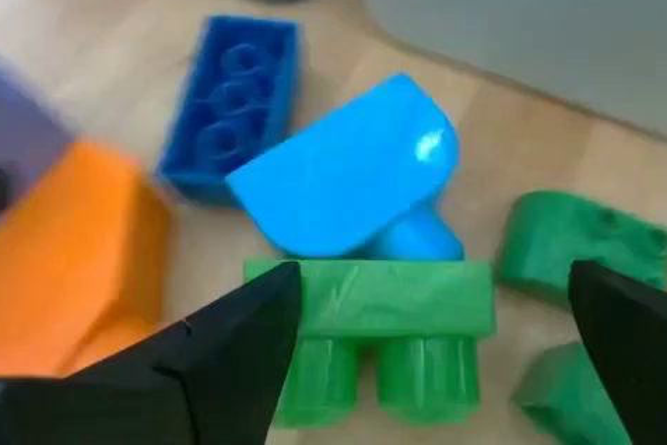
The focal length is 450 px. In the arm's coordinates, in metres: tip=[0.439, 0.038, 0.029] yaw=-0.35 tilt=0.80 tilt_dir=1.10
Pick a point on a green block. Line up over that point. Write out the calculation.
Green block: at (388, 326)
Going straight down, the gripper lands at: (430, 279)
Offset right in the image ≈ -0.010 m
Offset up in the image ≈ -0.011 m
Image right, in the arm's axes = (cos(yaw), sin(yaw)) = (cos(-0.35), sin(-0.35)) = (0.939, -0.343)
Image up, in the arm's axes = (-sin(yaw), cos(yaw)) = (0.343, 0.939)
Move = offset right · image right + offset up · image up = -0.010 · (0.939, -0.343) + (-0.011) · (0.343, 0.939) = (-0.013, -0.007) m
Goal = tip + move = (0.439, 0.038) + (-0.013, -0.007) = (0.426, 0.031) m
Length of the move = √((-0.013)² + (-0.007)²) = 0.015 m
Lined up already (within 0.02 m)? 0.015 < 0.02, so yes
